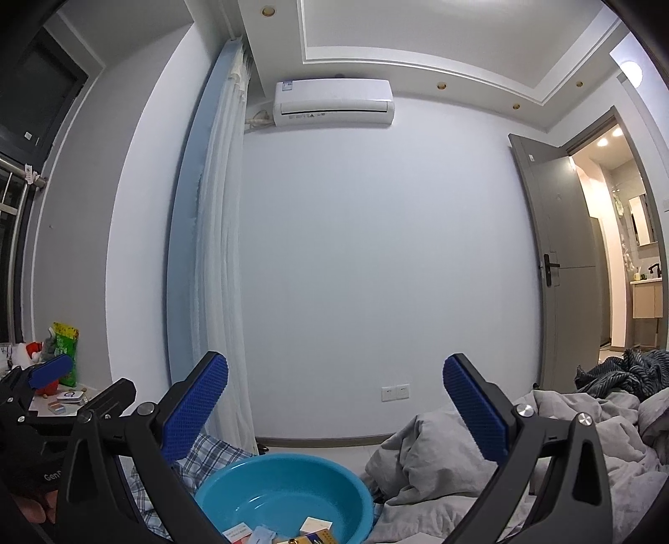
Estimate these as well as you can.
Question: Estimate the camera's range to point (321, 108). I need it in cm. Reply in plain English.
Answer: Point (321, 108) appears at a camera distance of 139.6 cm.

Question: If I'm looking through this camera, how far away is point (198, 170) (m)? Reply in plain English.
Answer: Point (198, 170) sits 0.884 m from the camera.

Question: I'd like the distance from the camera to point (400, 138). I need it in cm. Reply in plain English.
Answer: In camera coordinates, point (400, 138) has a depth of 153.1 cm.

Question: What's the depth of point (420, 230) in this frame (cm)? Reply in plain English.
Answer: Point (420, 230) lies at roughly 147.4 cm from the camera.

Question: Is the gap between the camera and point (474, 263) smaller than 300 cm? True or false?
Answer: True.

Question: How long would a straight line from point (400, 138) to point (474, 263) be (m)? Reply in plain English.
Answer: Point (474, 263) lies at a distance from point (400, 138) of about 0.972 m.

